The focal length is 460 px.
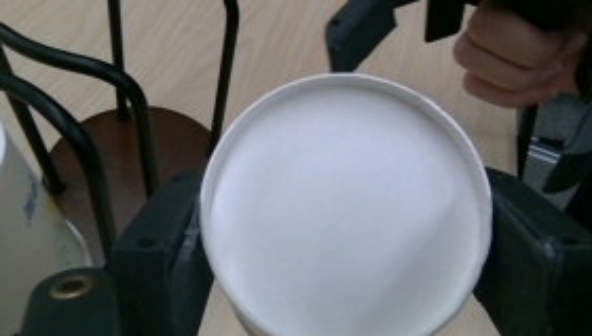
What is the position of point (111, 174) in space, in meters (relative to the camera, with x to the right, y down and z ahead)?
(-0.109, 0.004, 0.268)

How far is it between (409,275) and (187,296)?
39 mm

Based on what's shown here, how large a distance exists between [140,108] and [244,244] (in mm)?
108

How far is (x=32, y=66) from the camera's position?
324 millimetres

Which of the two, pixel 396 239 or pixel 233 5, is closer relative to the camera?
pixel 396 239

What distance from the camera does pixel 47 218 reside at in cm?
14.8

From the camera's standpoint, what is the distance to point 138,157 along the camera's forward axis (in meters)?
0.280

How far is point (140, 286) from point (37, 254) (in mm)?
93

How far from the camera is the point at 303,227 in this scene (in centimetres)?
8.3

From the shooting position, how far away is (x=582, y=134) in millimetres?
122

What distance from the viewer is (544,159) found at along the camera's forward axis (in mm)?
1351

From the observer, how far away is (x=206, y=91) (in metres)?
0.342

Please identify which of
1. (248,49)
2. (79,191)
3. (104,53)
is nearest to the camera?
(79,191)

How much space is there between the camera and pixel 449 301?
0.079 m

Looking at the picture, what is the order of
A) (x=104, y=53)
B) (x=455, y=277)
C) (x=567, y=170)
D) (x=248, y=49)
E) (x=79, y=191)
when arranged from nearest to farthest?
(x=455, y=277), (x=567, y=170), (x=79, y=191), (x=104, y=53), (x=248, y=49)

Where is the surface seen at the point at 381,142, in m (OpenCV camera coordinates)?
(0.016, -0.005, 0.088)

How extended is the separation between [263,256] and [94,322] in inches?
1.19

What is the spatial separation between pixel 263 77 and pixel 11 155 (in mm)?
253

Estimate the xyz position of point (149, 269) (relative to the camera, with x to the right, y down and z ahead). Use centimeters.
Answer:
(-2.2, 1.5, 7.0)

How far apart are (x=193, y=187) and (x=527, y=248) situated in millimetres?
61

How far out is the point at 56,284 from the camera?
2.68 inches

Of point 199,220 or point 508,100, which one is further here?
point 508,100

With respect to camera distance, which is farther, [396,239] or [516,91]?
[516,91]
